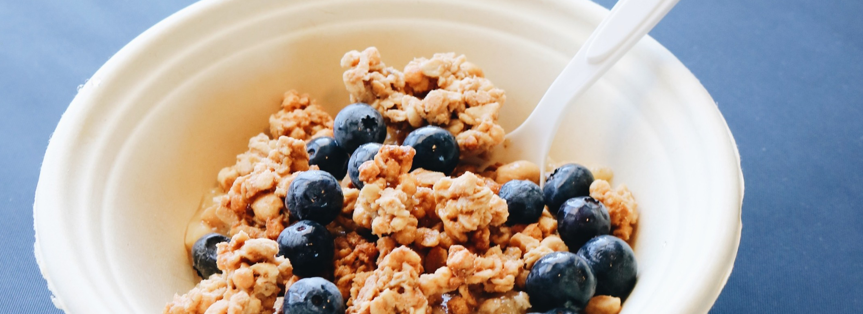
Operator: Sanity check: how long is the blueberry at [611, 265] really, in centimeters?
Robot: Measured end to end, the blueberry at [611, 265] is approximately 1.5 centimetres.
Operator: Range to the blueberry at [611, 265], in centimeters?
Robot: The blueberry at [611, 265] is at a depth of 17.1 centimetres.
